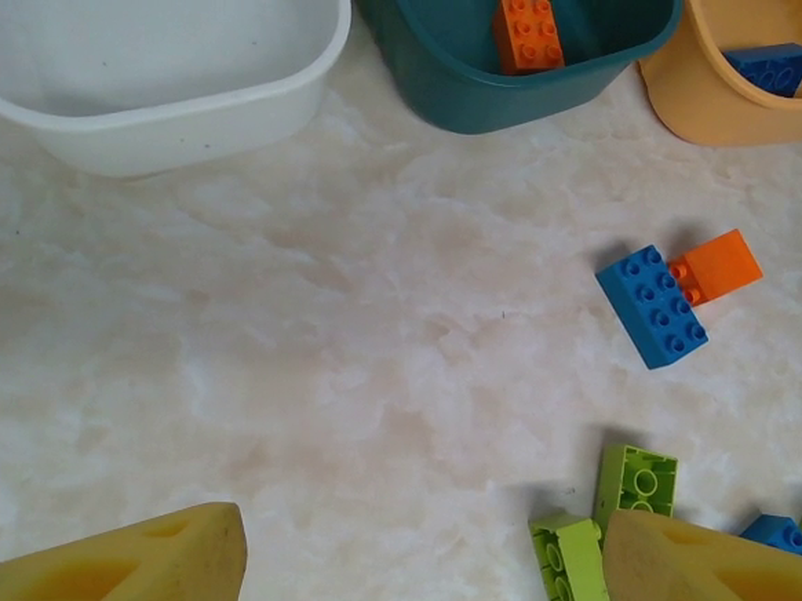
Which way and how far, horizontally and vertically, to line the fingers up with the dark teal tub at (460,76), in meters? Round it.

Right: 0.02 meters, up: 0.07 meters

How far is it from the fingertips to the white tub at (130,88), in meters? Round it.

Approx. 0.29 meters

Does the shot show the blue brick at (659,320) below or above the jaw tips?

Above

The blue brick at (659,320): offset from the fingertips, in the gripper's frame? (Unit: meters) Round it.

Right: 0.13 meters, down: 0.05 meters, forward: 0.20 meters

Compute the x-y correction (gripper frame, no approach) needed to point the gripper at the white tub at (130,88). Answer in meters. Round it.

Left: 0.15 meters, up: 0.06 meters

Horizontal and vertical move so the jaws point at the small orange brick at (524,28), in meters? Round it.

Right: 0.06 meters, up: 0.10 meters

